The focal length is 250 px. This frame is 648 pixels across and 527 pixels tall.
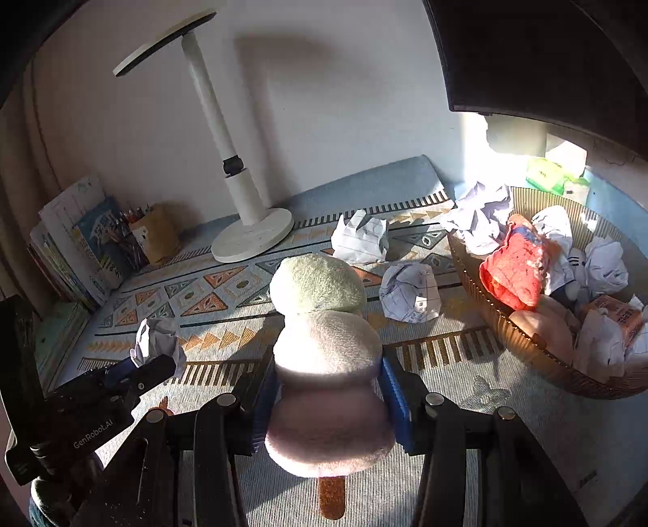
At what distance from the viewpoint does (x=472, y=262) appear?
0.550ft

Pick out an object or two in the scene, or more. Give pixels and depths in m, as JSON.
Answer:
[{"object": "wicker basket", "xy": [527, 349], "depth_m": 0.097}, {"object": "plush ice-cream toy", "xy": [324, 349], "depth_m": 0.099}]

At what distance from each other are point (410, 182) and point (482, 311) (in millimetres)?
335

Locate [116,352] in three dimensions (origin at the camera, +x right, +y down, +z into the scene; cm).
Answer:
(-33.7, 10.3, 28.4)

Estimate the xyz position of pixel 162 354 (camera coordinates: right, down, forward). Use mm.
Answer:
(-133, 54, 166)

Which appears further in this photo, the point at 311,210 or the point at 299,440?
the point at 311,210

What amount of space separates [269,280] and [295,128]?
28.5 cm

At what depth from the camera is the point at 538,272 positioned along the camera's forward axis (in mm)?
130

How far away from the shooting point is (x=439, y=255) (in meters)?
0.273

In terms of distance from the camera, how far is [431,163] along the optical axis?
406mm

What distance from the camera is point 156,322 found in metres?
0.179

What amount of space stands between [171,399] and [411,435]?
24.6 centimetres

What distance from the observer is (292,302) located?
0.120 meters

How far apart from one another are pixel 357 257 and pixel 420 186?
227 mm

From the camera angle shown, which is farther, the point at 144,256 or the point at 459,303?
the point at 144,256

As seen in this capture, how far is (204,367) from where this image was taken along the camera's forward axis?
0.231 metres

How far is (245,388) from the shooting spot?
0.084 meters

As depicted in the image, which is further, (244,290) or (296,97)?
(296,97)
